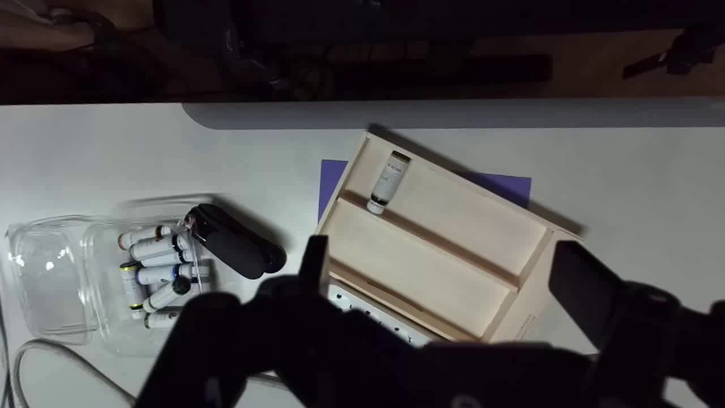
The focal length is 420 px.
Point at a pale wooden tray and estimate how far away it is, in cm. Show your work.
Location: (446, 258)
Opposite edges: (332, 196), (545, 304)
Size in pixels = sqrt((545 - 332)^2 + (304 - 196)^2) = 239 px
Physical size: about 28.5 cm
Distance from the camera = focal length * physical size / size in pixels = 420 * 28.5 / 239 = 50.1 cm
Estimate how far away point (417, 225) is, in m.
0.513
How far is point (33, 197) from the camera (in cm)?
58.5
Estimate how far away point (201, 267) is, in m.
0.552
